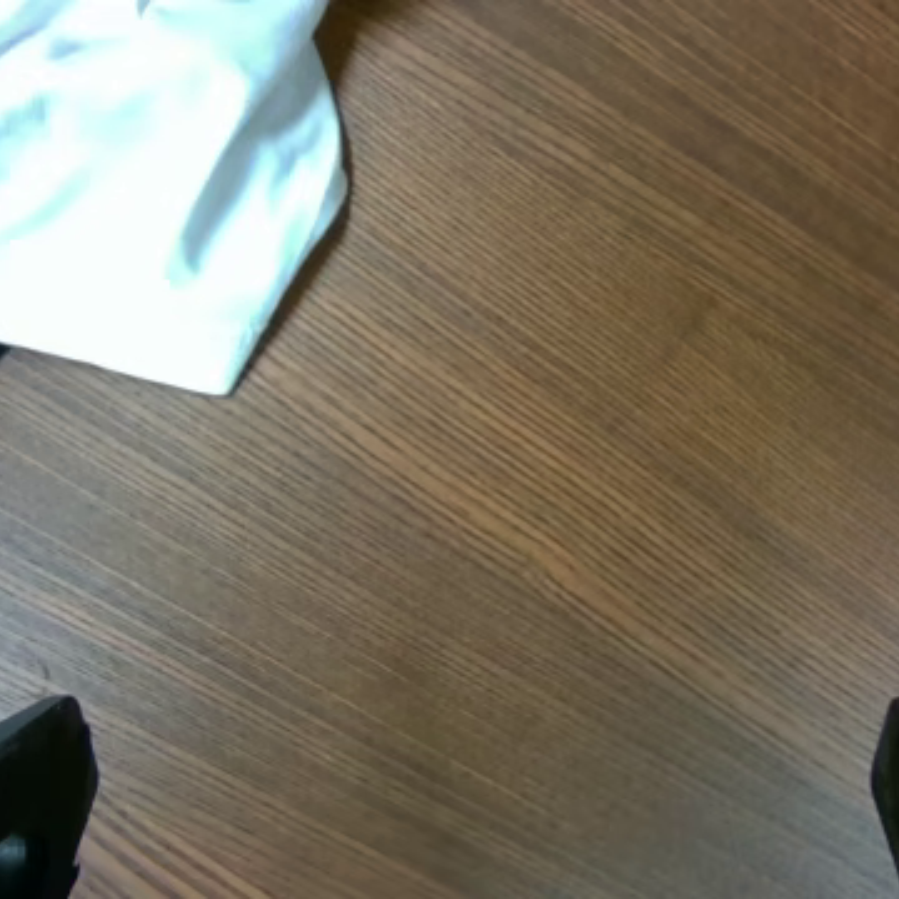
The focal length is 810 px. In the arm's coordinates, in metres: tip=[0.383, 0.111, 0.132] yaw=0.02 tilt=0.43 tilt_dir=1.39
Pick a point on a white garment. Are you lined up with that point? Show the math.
White garment: at (31, 173)
Going straight down, the gripper lands at: (442, 551)
Gap right in the picture ≈ -0.099 m
Gap up in the picture ≈ 0.096 m
Picture right, in the arm's axes = (cos(yaw), sin(yaw)) = (cos(0.02), sin(0.02)) = (1.000, 0.020)
Picture up, in the arm's axes = (-sin(yaw), cos(yaw)) = (-0.020, 1.000)
Move = gap right · picture right + gap up · picture up = -0.099 · (1.000, 0.020) + 0.096 · (-0.020, 1.000) = (-0.101, 0.094) m
Target = tip + move = (0.383, 0.111) + (-0.101, 0.094) = (0.282, 0.205) m
Length of the move = √((-0.101)² + 0.094²) = 0.138 m
Lined up (within 0.02 m)? 0.138 ≥ 0.02, so no
